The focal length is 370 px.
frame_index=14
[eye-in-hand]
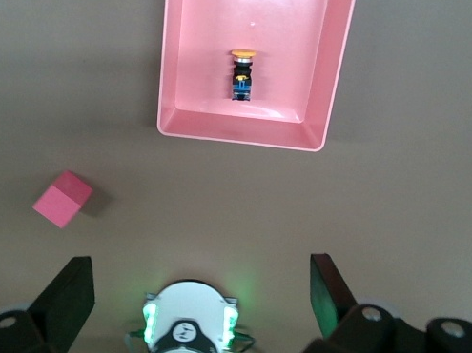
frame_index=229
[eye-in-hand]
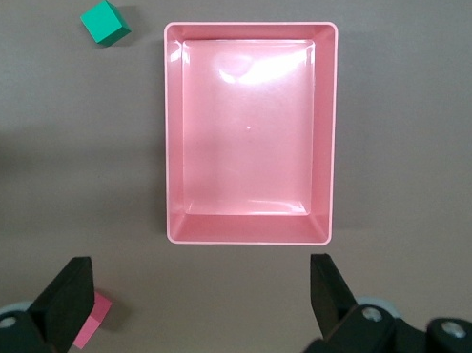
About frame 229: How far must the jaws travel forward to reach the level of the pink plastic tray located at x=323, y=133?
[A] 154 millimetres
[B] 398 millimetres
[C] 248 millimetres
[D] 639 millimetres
[B] 398 millimetres
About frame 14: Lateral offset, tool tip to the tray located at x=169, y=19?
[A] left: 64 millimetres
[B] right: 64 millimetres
[A] left: 64 millimetres
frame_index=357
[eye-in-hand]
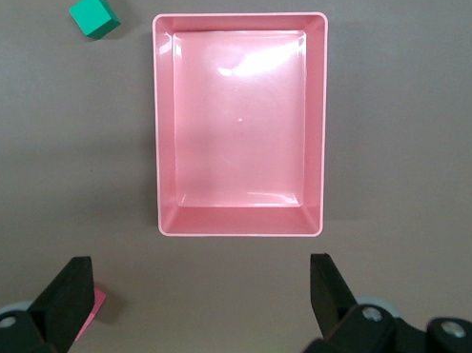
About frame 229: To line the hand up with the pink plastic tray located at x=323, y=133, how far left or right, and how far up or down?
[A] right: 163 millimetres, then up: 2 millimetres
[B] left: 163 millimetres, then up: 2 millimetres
[A] right: 163 millimetres, then up: 2 millimetres
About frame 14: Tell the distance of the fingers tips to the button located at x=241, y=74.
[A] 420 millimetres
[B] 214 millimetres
[A] 420 millimetres
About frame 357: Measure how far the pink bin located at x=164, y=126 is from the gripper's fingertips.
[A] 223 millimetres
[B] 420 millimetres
[B] 420 millimetres
